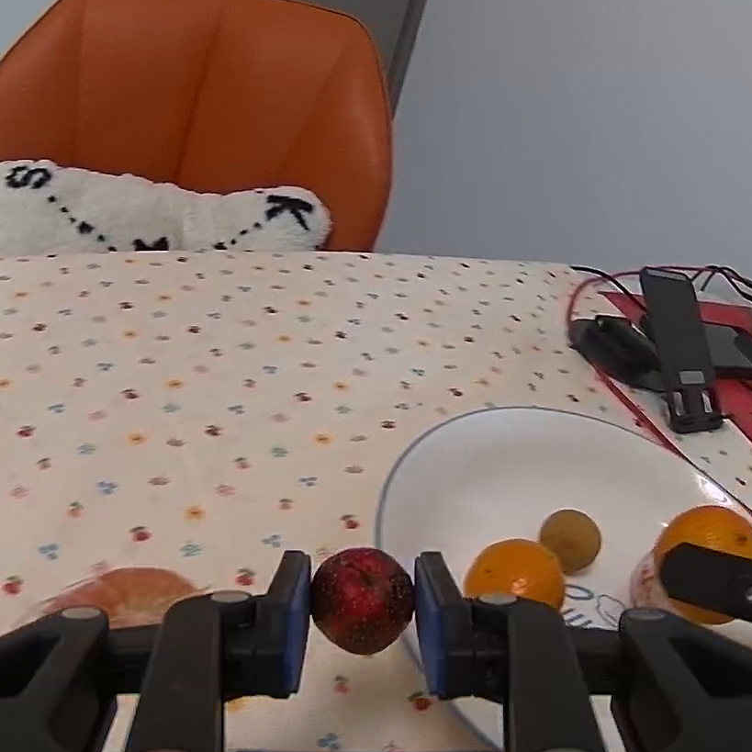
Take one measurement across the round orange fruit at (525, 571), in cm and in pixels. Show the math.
True size ≈ 3.5 cm
Endpoints: (472, 564), (564, 577)
Size in the image = √((564 - 472)² + (577 - 564)²) = 93 px
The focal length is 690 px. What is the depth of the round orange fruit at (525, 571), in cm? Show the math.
Distance from the camera = focal length · true size / size in the image = 690 · 3.5 / 93 = 26.0 cm
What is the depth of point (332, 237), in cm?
68.5
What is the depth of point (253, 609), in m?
0.111
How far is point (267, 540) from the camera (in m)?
0.271
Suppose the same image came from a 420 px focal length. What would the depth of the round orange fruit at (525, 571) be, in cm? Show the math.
Distance from the camera = focal length · true size / size in the image = 420 · 3.5 / 93 = 15.8 cm
